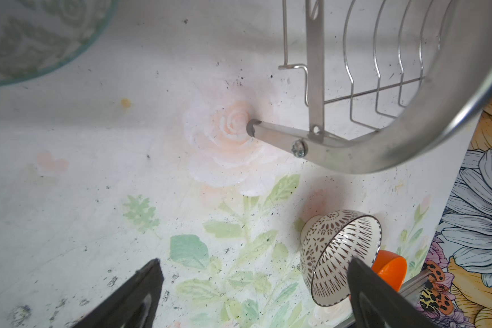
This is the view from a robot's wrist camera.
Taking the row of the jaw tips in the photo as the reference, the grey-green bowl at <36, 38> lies above it.
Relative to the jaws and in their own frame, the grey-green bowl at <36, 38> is 111 millimetres to the left, 97 millimetres up and 53 millimetres forward.
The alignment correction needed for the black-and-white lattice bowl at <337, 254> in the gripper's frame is 119 millimetres to the right and 142 millimetres down.
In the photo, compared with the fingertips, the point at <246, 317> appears lower.
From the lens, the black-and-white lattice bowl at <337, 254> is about 269 millimetres away.
